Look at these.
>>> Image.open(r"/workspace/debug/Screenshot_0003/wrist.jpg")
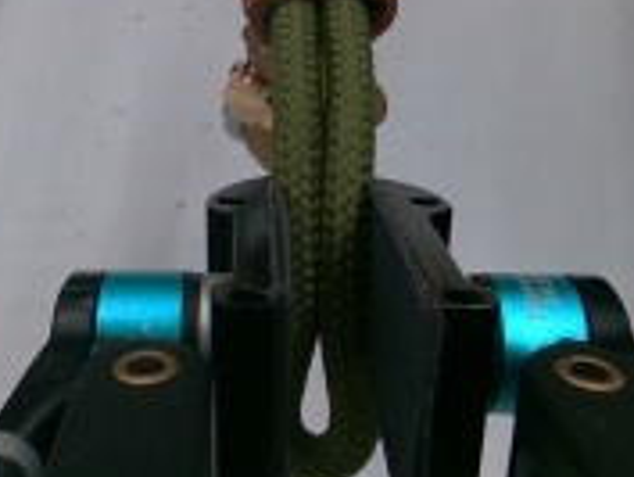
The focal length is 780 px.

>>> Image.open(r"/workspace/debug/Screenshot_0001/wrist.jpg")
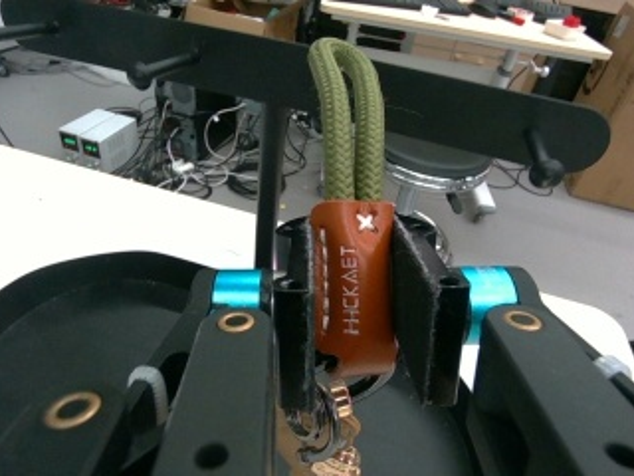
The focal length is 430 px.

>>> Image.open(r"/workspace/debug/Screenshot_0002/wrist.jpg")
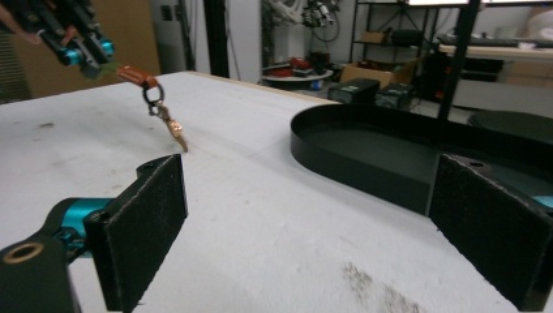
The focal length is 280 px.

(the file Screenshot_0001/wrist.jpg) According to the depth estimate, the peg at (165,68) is 6.0 in from the camera.
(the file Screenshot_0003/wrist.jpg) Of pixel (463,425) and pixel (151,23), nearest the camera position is pixel (463,425).
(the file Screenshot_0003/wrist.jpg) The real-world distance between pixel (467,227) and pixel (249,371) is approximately 8.2 in.
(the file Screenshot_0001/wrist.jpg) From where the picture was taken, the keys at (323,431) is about 3.7 in away.
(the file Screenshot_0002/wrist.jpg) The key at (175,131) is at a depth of 12.7 in.
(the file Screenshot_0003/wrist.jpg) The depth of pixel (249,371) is 2.8 in.
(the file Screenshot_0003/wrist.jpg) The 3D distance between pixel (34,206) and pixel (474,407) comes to 8.7 in.
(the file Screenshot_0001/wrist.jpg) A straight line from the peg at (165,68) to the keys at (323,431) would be 5.1 in long.
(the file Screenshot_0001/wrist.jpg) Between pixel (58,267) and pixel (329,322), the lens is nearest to pixel (329,322).
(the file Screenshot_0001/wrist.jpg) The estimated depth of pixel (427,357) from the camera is 3.1 in.
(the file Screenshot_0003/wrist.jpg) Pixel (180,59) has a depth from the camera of 11.4 in.
